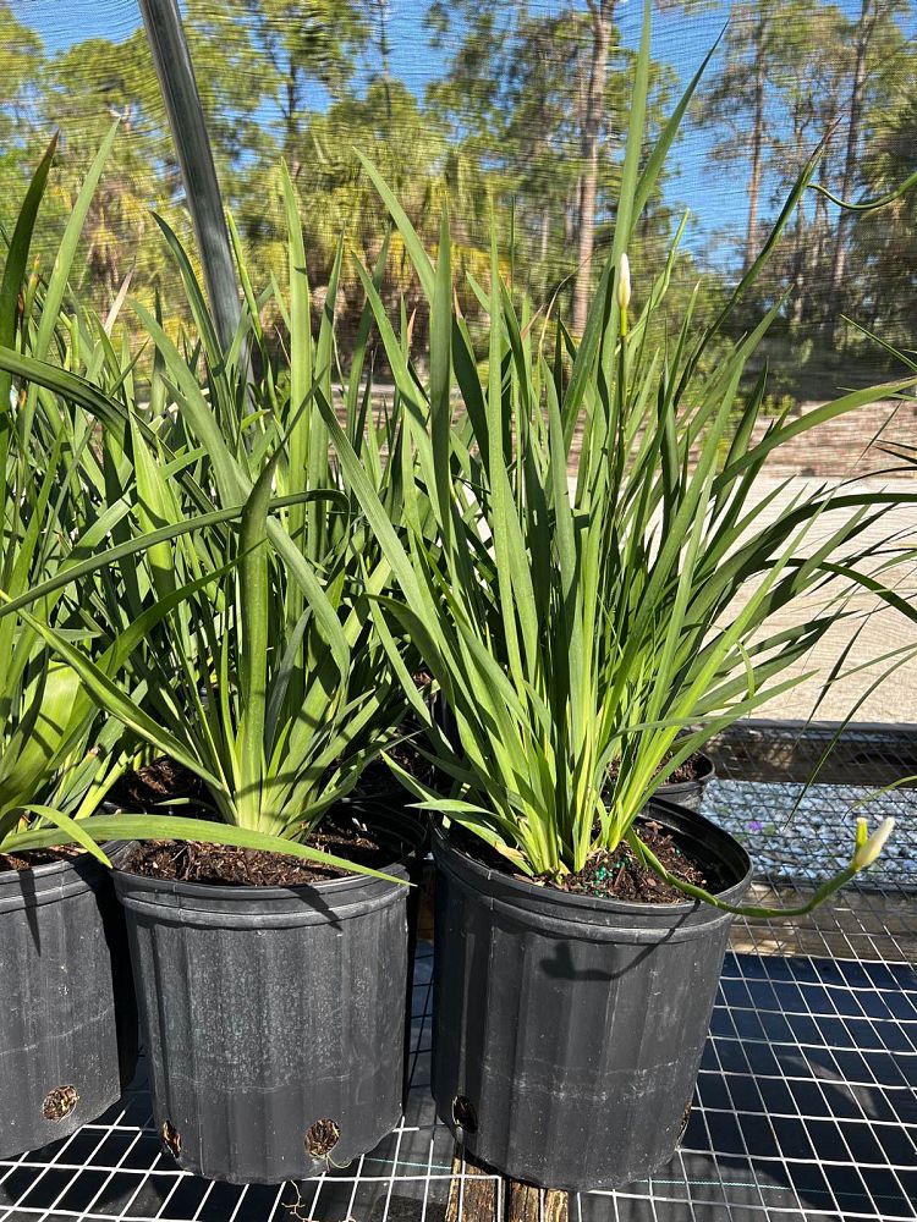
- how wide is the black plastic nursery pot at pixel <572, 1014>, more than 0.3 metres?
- No
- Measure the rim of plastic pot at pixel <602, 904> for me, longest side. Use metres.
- About 0.240 metres, I think.
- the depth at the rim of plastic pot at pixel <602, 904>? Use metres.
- It's roughly 0.878 metres from the lens.
